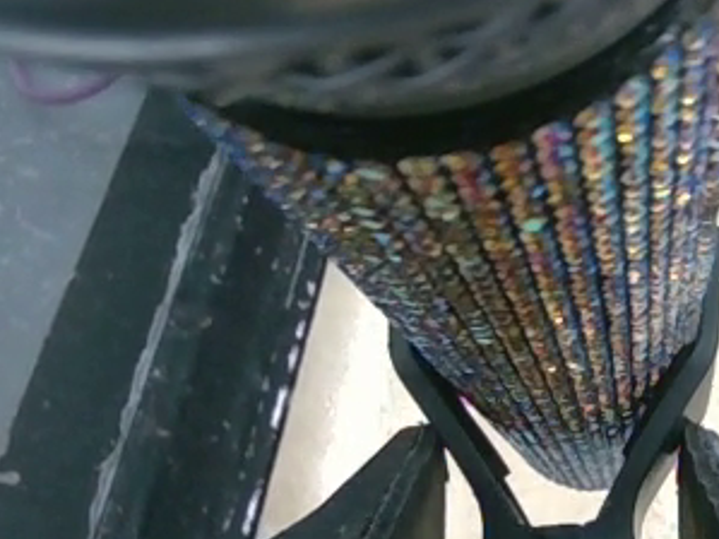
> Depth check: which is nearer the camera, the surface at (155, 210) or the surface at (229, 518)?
surface at (229, 518)
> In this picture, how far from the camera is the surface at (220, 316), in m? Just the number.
0.48
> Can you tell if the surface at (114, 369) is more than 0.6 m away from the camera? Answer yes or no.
No
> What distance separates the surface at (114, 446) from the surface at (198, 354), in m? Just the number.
0.05
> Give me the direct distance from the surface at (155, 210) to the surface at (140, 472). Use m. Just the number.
0.13
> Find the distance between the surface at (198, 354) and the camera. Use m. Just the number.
0.47
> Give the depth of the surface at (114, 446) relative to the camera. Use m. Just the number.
0.46
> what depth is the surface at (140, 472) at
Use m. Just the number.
0.45
